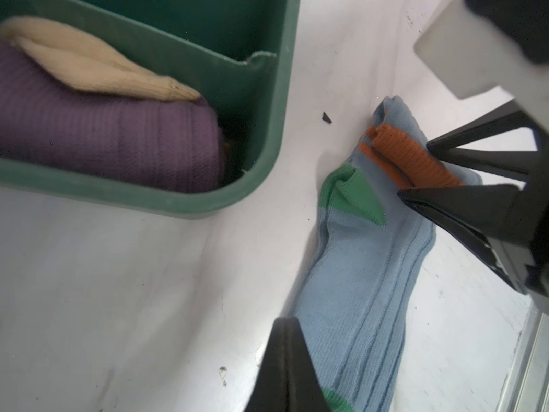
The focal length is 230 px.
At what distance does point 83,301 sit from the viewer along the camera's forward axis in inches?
4.91

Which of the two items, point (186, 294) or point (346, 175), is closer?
point (186, 294)

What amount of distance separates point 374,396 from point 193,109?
19.0 cm

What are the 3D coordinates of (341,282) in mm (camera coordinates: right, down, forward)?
(46, 48, 155)

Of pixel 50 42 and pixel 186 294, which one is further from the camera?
pixel 186 294

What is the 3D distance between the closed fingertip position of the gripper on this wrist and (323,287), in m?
0.063

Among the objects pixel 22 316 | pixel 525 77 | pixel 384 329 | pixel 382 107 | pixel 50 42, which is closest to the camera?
pixel 525 77

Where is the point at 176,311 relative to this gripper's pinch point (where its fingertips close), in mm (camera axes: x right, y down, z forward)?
(-60, 6, 40)

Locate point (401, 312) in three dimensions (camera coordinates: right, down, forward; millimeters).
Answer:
(94, 74, 167)

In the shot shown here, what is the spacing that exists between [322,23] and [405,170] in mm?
146

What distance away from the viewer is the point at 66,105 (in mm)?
86

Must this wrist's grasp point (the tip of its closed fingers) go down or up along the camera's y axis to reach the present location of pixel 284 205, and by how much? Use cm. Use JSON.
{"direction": "up", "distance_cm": 5.0}

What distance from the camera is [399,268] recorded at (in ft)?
0.561

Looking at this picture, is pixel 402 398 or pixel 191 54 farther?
pixel 402 398

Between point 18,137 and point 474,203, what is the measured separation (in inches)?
6.95

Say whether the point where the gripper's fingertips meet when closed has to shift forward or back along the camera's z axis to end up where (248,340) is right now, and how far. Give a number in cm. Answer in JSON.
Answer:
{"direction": "forward", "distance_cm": 4.7}

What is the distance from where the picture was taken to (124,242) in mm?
134

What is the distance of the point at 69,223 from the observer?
0.424 feet

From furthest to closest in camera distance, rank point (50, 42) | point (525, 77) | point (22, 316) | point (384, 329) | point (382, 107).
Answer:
point (382, 107) → point (384, 329) → point (22, 316) → point (50, 42) → point (525, 77)

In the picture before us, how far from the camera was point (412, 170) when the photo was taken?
0.170 m

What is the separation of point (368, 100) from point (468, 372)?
22.8 centimetres

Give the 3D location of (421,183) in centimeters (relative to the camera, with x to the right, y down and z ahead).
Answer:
(11.4, -1.6, 17.0)

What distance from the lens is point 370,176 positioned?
0.178m

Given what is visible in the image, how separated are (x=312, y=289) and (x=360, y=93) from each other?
164 millimetres

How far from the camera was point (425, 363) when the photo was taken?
17.1 cm

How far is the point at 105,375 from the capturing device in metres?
0.122

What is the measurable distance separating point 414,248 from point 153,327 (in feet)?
0.608
